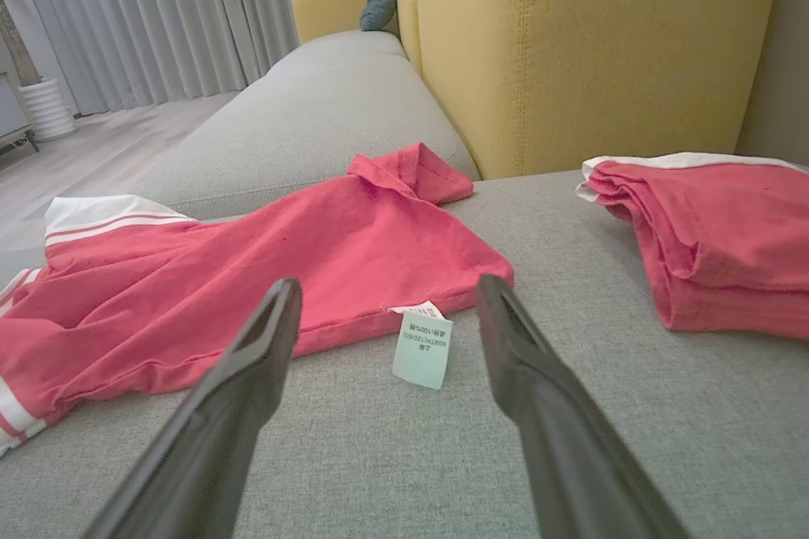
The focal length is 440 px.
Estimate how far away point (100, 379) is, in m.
0.22
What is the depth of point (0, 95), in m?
2.52
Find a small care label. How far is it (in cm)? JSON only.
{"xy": [423, 343], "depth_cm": 20.7}
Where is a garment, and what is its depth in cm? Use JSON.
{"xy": [241, 274], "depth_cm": 26.5}
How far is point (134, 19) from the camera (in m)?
3.35
